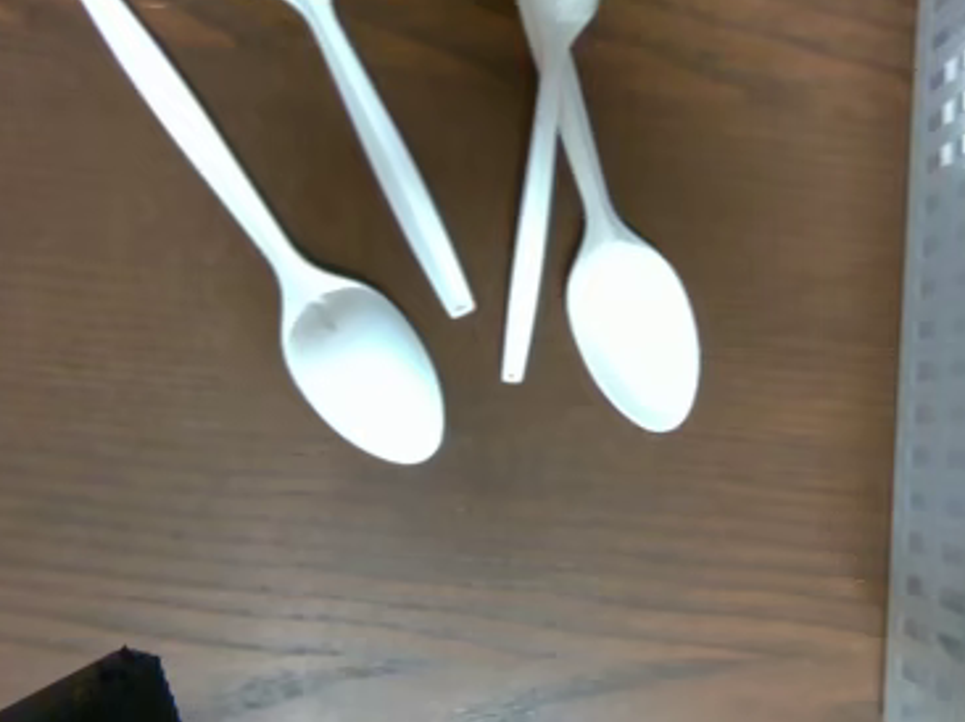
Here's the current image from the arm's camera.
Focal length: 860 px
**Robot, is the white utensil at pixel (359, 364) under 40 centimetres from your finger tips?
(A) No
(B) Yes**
(B) Yes

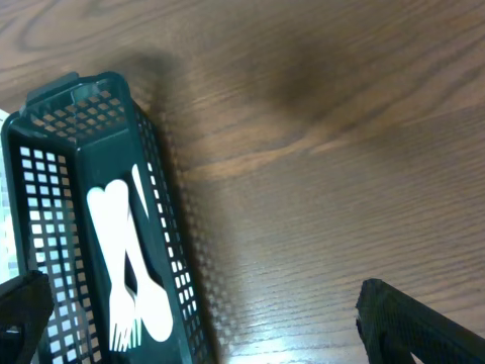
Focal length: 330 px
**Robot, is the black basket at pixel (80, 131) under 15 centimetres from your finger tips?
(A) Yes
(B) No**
(B) No

